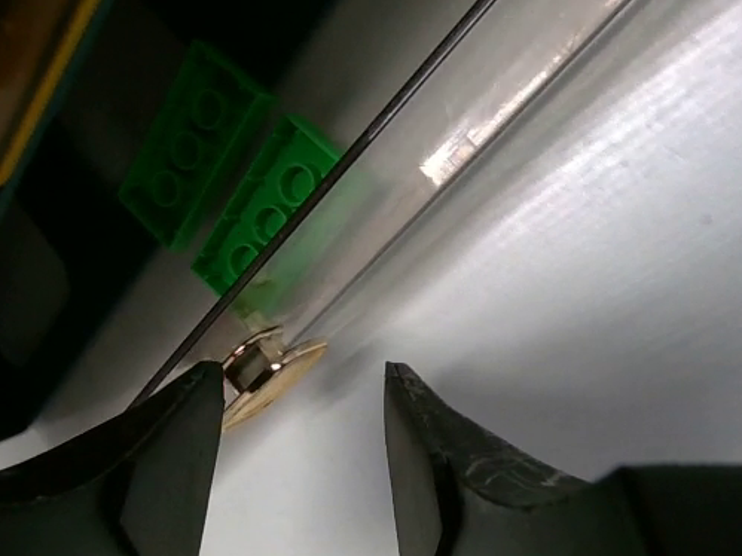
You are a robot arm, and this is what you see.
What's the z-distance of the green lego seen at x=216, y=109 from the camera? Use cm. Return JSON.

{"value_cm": 19.2}

